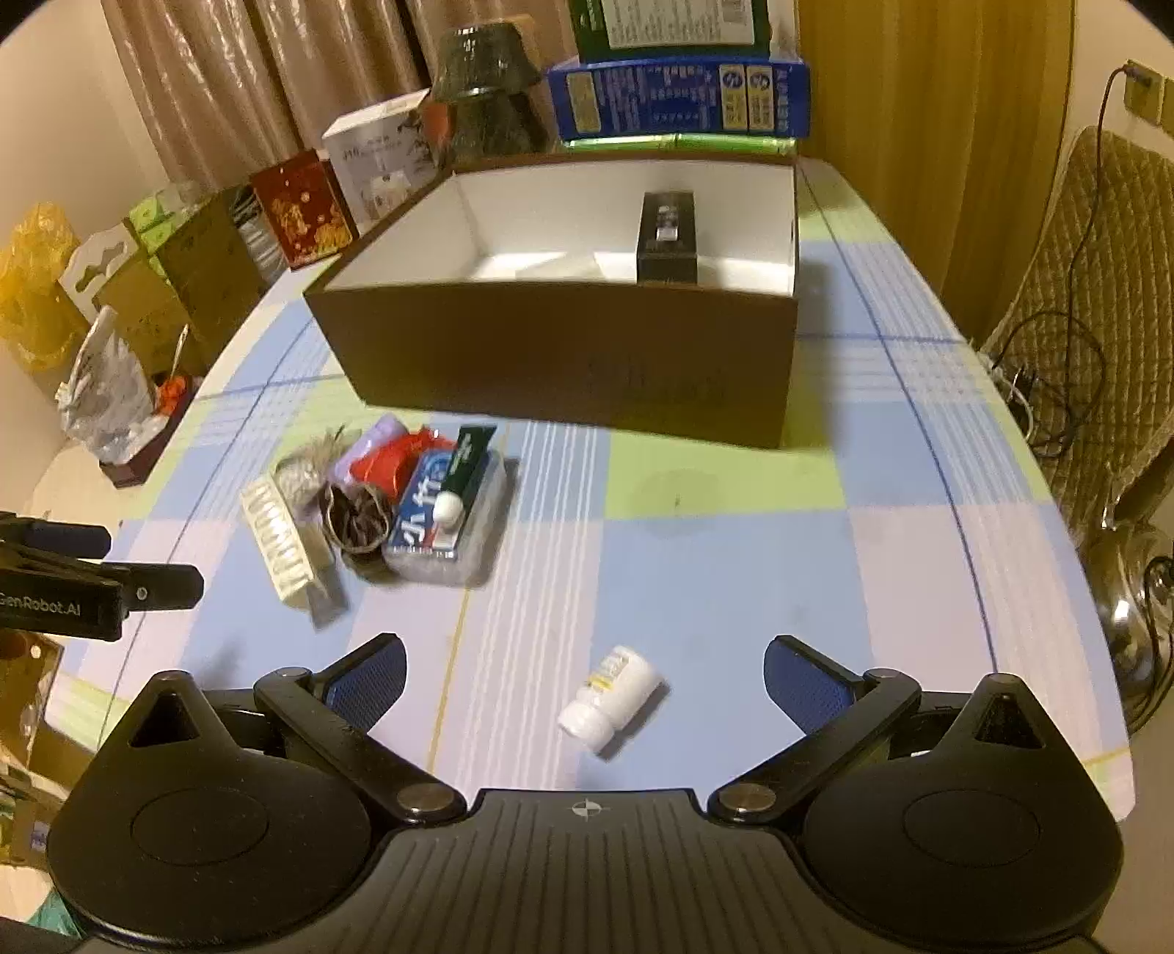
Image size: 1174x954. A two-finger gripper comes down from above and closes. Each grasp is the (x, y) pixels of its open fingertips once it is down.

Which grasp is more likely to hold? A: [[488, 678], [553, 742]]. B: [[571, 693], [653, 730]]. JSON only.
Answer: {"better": "B", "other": "finger_hits_object"}

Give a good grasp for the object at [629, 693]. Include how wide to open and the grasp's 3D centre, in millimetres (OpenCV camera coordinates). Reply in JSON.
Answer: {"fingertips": [[574, 679], [651, 738]], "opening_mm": 48, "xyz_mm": [12, 95, 249]}

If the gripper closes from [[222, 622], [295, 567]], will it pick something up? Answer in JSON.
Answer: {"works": false, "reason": "finger_hits_object"}

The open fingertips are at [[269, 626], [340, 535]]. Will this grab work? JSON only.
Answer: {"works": false, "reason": "blocked"}

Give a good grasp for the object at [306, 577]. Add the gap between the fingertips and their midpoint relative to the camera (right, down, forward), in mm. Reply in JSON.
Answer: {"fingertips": [[263, 575], [324, 533]], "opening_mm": 51, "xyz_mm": [-186, 29, 313]}

